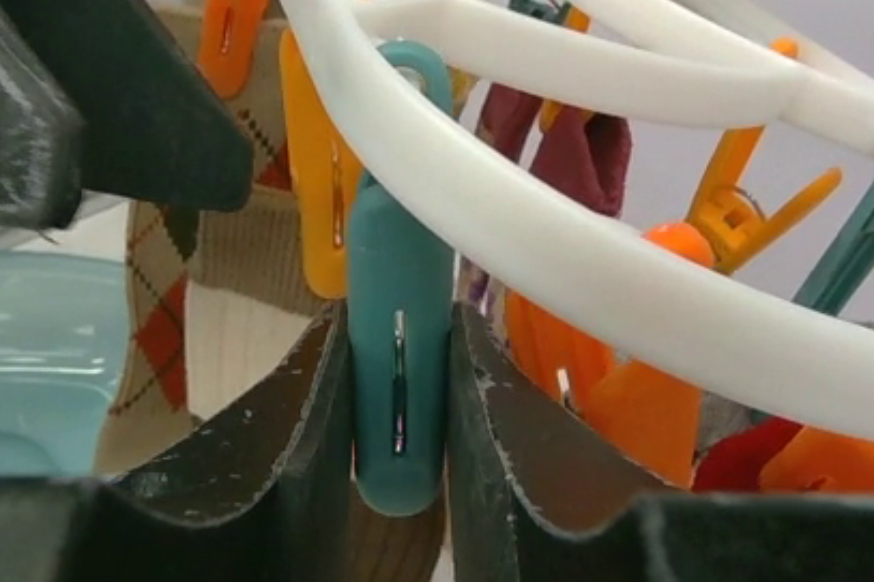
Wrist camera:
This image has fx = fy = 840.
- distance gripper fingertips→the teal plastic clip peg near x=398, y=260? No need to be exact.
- 0.04 meters, roughly.
